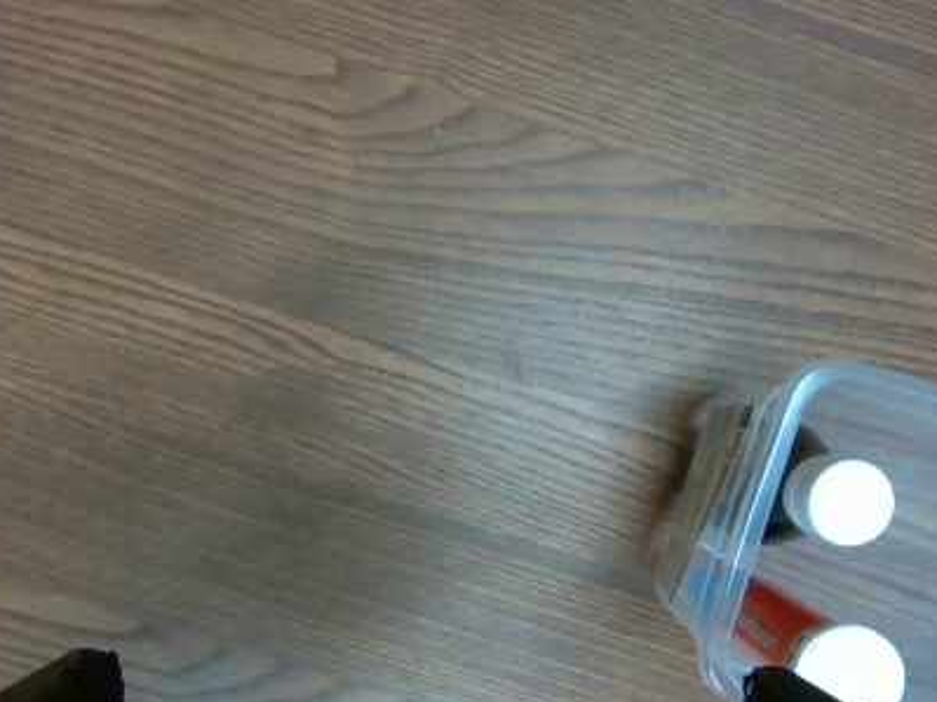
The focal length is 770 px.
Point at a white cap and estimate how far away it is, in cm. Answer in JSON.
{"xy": [839, 494], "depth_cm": 25.7}
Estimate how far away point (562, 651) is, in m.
0.374
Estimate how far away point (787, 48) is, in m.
0.366
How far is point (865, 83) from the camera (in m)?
0.368
